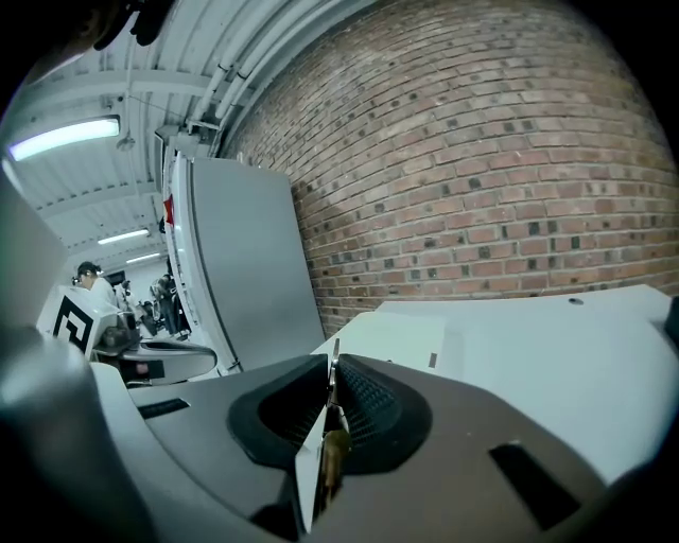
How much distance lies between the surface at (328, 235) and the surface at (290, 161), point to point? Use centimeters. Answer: 54.6
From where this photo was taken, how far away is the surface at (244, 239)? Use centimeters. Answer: 59.8
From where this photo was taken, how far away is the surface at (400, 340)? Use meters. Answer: 0.300
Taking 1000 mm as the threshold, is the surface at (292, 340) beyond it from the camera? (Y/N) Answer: N.
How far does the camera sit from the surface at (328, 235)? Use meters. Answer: 0.810
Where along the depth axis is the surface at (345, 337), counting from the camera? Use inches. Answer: 14.8
